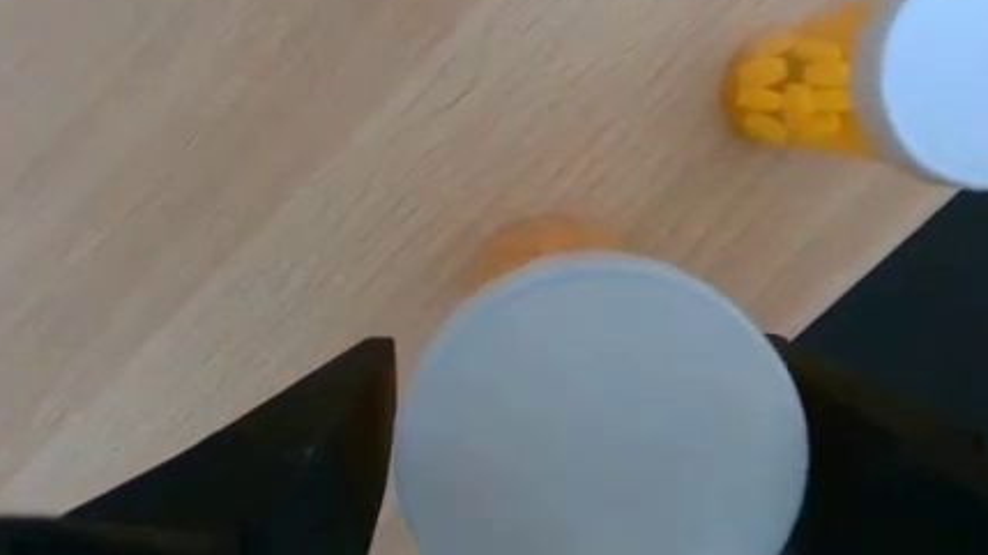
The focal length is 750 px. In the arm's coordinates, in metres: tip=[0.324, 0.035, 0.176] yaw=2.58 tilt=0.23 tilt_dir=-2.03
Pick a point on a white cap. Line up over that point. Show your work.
White cap: pixel (602, 454)
Where the gripper would land: (568, 361)
Gap right in the image ≈ 0.002 m
Gap up in the image ≈ -0.002 m
Image right, in the arm's axes = (cos(yaw), sin(yaw)) = (cos(2.58), sin(2.58)) = (-0.846, 0.533)
Image up, in the arm's axes = (-sin(yaw), cos(yaw)) = (-0.533, -0.846)
Move = gap right × image right + gap up × image up = 0.002 × (-0.846, 0.533) + (-0.002) × (-0.533, -0.846) = (-0.001, 0.003) m
Goal = tip + move = (0.324, 0.035) + (-0.001, 0.003) = (0.323, 0.038) m
Distance to move = √((-0.001)² + 0.003²) = 0.003 m
Already lined up (within 0.02 m)? 0.003 < 0.02, so yes
